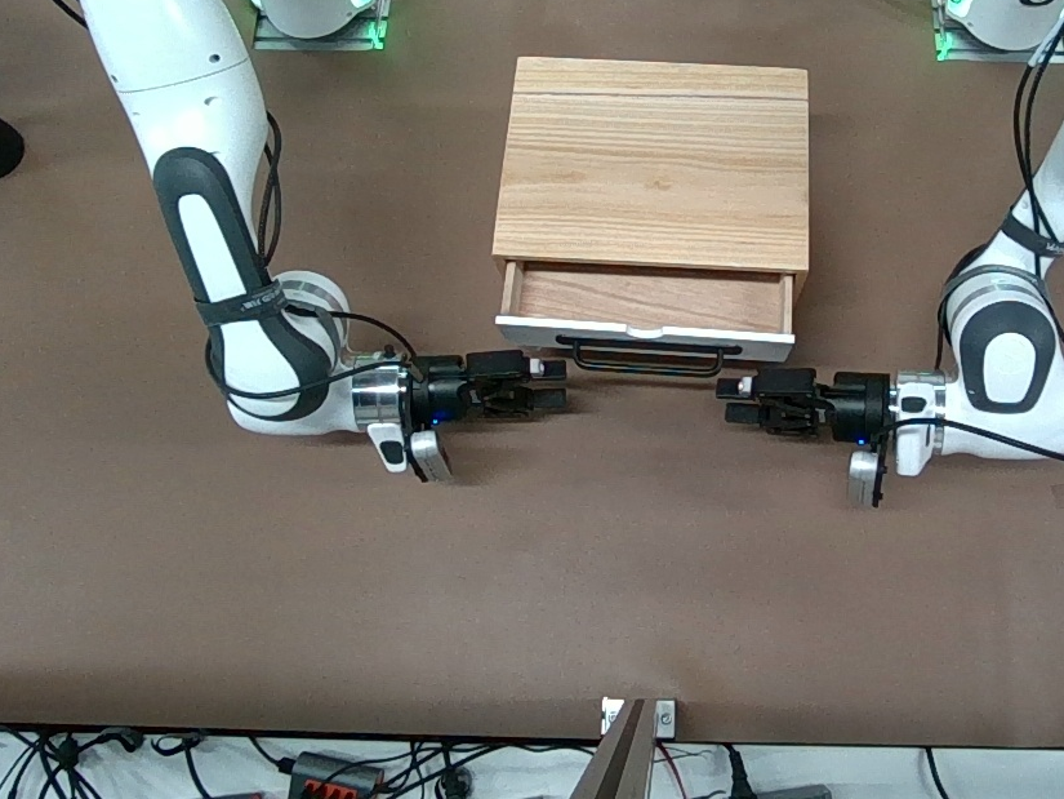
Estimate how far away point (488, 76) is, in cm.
124.9
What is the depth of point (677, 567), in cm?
102.2
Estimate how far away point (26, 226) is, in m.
1.167
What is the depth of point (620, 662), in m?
0.985
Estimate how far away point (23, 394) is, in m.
1.090
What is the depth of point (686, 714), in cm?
95.6
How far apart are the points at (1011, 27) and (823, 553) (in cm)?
80.5
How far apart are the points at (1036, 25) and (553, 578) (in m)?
1.031
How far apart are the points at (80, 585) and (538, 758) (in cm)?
58.9
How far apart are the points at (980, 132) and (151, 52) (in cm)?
102.7
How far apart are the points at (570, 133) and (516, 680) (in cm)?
63.7
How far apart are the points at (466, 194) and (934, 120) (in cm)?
68.3
